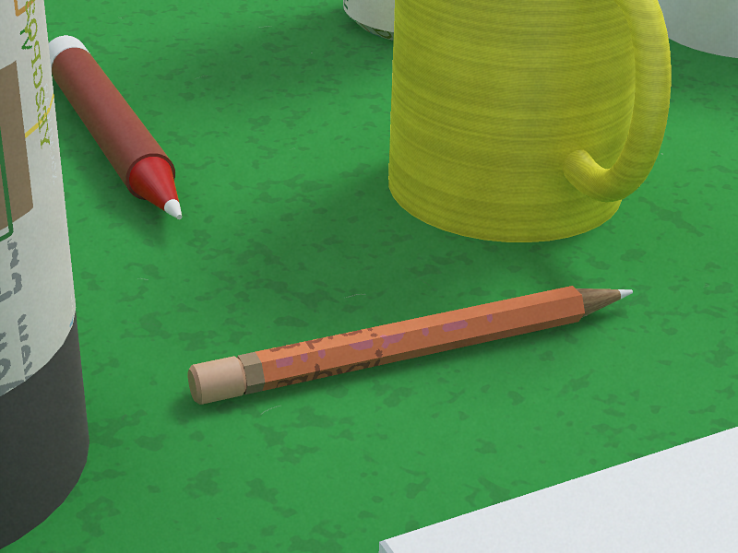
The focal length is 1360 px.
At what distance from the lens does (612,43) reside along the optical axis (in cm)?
40.6

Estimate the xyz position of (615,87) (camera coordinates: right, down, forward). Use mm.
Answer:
(76, -58, 416)

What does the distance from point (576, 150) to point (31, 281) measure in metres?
0.193

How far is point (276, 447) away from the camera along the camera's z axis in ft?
1.115

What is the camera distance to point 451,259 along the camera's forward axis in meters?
0.421

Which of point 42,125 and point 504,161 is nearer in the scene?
point 42,125

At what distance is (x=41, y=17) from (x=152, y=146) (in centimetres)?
17.2

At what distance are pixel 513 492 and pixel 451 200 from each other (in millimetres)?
128

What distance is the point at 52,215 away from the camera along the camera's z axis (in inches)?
11.46

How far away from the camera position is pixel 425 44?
41.2 centimetres

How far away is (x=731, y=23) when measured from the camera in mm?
564

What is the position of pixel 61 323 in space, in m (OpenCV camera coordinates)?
(-0.069, 0.010, 0.303)

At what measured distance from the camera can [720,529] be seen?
0.901 feet

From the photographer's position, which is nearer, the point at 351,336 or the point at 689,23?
the point at 351,336

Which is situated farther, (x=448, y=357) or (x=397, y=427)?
(x=448, y=357)

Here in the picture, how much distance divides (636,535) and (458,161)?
0.576 feet

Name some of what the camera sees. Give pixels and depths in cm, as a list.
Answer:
- mug (525, 112): 40.8 cm
- pencil (393, 342): 36.7 cm

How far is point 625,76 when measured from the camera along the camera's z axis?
41.9 cm
